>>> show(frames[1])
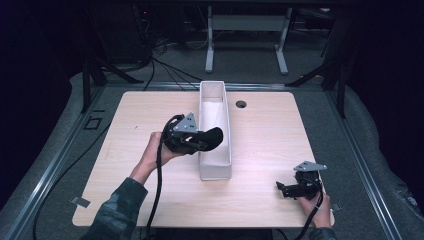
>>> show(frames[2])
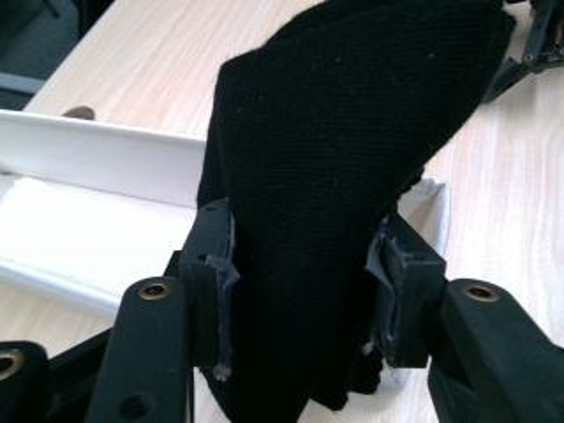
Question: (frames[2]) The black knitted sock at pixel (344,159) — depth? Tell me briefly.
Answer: Approximately 3.0 inches.

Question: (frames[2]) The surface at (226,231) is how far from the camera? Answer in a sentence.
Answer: It's about 3.5 inches away.

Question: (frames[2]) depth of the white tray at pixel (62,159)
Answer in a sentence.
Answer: I'd say 12.1 inches.

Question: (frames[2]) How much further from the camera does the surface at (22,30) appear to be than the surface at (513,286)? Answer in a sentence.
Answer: Depth difference is 64.4 inches.

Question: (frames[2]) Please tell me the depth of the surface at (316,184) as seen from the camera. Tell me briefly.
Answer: Somewhere near 3.2 inches.

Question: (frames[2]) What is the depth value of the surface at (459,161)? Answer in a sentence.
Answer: The camera is 12.2 inches from the surface at (459,161).

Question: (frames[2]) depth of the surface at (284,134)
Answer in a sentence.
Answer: The camera is 3.3 inches from the surface at (284,134).

